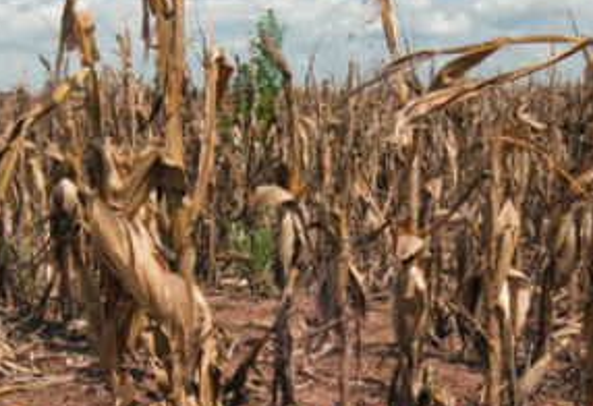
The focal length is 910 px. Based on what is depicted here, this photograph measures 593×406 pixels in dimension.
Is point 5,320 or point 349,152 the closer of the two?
point 349,152

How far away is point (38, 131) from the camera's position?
7695mm

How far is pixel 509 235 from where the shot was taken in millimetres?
3103

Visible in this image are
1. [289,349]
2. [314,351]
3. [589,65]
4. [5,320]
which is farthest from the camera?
[5,320]

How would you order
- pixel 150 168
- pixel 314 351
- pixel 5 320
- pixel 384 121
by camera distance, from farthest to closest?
pixel 384 121, pixel 5 320, pixel 314 351, pixel 150 168

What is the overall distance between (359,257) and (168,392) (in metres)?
4.11

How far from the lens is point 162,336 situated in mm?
2452

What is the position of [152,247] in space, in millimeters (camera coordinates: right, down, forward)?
(-351, 111, 2276)

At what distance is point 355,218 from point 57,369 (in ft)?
7.20

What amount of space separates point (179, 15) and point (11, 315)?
14.0ft

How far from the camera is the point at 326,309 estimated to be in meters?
3.96

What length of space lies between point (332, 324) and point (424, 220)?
121 centimetres

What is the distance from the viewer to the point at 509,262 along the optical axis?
3069mm

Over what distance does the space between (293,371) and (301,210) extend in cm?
84

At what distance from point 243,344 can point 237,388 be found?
4.07 feet

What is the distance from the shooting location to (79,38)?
2.54 meters

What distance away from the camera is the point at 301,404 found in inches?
177

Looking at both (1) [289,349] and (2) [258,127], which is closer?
(1) [289,349]

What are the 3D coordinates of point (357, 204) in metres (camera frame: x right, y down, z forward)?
(0.45, 0.01, 6.52)

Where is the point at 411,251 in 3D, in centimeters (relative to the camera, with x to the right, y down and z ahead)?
(41, 17, 319)

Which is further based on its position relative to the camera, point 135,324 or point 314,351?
point 314,351

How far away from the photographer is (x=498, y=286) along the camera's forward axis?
3087mm

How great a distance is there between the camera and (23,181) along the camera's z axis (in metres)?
6.04
